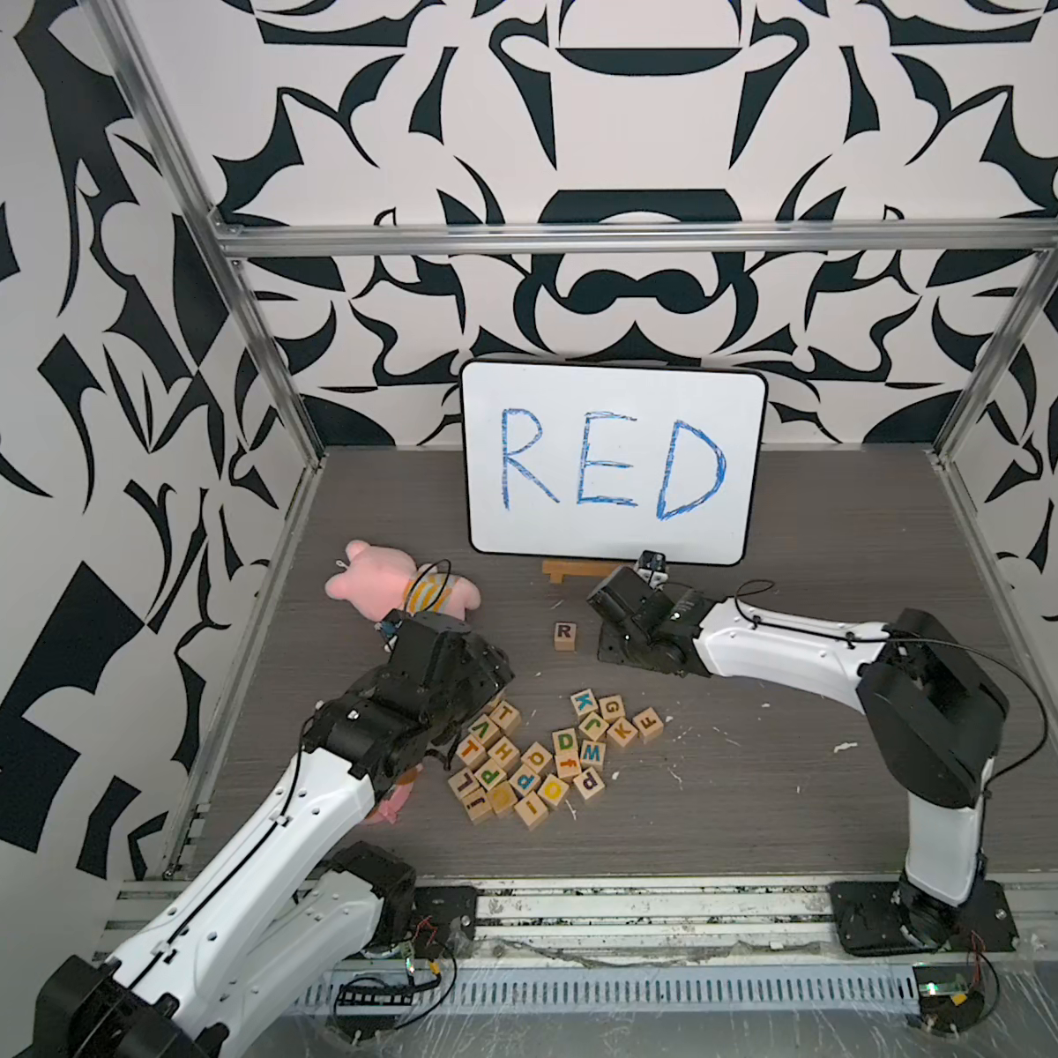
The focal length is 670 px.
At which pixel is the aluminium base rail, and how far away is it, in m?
(788, 926), 0.764 m
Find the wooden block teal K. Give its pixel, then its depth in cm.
(584, 701), 89.9 cm
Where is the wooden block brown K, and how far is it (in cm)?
(622, 731), 87.2 cm
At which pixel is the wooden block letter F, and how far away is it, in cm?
(648, 722), 87.8 cm
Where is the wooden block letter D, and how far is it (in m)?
(566, 742), 0.862 m
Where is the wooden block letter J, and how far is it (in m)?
(592, 726), 0.876 m
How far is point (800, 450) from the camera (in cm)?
122.7
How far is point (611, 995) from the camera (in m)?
0.72
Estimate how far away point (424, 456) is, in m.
1.25
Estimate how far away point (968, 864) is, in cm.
60.9
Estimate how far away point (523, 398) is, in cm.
90.6
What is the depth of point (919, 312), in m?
1.06
